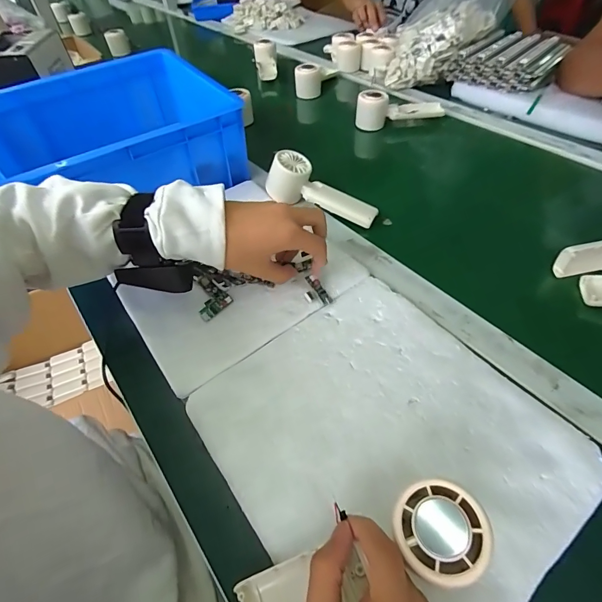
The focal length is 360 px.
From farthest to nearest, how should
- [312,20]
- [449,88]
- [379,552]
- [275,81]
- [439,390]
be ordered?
[312,20], [275,81], [449,88], [439,390], [379,552]

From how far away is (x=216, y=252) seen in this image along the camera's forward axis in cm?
32.3

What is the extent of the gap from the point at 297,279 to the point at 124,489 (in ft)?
0.85

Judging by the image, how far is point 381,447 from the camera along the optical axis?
29.6 cm

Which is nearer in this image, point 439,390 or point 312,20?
point 439,390

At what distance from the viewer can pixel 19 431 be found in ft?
0.70

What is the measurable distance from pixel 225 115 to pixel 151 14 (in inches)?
58.88

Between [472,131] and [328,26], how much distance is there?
0.59m

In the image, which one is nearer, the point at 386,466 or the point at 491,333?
the point at 386,466

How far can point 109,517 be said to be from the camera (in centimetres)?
26.4

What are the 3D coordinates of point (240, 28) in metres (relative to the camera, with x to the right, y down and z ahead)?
(-0.190, -0.857, 1.126)

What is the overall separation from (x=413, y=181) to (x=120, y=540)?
950 millimetres

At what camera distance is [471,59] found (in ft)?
2.29

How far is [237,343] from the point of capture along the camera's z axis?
368 millimetres

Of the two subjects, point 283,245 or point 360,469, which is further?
point 283,245

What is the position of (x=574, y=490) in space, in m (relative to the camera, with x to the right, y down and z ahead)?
(0.205, 0.142, 0.268)

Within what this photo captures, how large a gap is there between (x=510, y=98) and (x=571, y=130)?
125 mm

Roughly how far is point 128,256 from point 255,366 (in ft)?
0.52

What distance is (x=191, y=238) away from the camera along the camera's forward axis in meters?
0.31

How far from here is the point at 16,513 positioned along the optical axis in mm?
212

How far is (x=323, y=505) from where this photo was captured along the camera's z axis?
270mm

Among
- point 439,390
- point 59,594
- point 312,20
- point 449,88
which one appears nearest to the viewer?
point 59,594

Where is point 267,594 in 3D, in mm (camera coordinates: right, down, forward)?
(-24, 210, 256)
